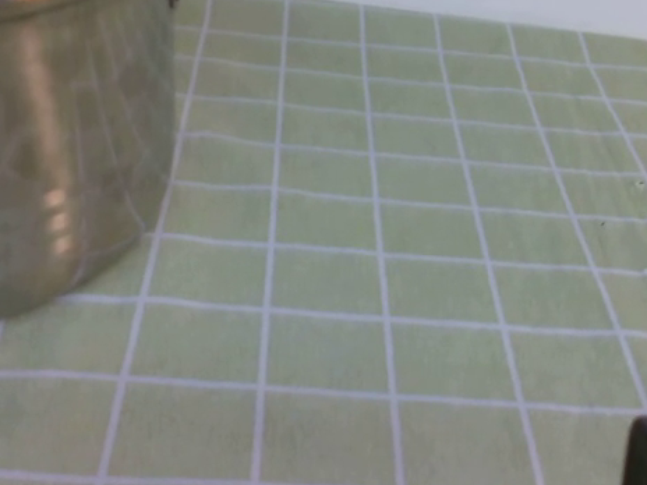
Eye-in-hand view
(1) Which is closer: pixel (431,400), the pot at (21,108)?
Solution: pot at (21,108)
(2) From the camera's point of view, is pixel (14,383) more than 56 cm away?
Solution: no
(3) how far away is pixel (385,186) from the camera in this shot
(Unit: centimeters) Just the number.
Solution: 42.1
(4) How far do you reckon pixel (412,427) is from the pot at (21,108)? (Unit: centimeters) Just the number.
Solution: 17.4
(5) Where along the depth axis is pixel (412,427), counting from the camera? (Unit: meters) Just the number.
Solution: 0.313
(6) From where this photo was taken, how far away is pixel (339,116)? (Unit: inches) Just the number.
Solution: 18.2
